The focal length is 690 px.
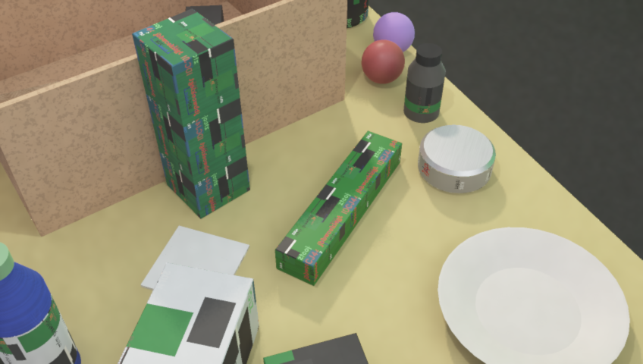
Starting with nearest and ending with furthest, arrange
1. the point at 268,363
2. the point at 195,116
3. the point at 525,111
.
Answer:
the point at 268,363
the point at 195,116
the point at 525,111

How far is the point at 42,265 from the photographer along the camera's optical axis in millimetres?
709

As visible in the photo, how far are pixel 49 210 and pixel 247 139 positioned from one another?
23.8cm

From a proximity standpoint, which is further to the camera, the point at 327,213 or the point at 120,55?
the point at 120,55

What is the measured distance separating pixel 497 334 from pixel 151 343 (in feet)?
1.029

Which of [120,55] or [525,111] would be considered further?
[525,111]

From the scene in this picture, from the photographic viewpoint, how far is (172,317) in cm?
57.5

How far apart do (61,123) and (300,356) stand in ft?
1.043

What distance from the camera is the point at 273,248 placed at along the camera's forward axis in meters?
0.724

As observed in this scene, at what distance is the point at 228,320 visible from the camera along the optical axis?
0.573 m

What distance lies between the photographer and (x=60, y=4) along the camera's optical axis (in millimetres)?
907

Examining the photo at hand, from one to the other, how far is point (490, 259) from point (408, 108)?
0.791ft

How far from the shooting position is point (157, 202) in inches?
30.30

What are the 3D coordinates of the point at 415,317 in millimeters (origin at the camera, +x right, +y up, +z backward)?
(90, -130, -664)

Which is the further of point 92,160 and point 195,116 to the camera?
point 92,160

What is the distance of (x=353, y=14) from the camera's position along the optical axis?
99.1 cm

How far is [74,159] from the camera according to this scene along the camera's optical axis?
70.1 cm

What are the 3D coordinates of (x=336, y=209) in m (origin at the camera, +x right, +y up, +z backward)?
(0.015, -0.029, -0.718)

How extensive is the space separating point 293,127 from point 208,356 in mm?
376

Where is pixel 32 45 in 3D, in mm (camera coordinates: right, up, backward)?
(-383, 180, -918)

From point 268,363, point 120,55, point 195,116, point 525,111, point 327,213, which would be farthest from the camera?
point 525,111

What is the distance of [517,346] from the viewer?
2.089ft

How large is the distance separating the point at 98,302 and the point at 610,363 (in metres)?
0.477
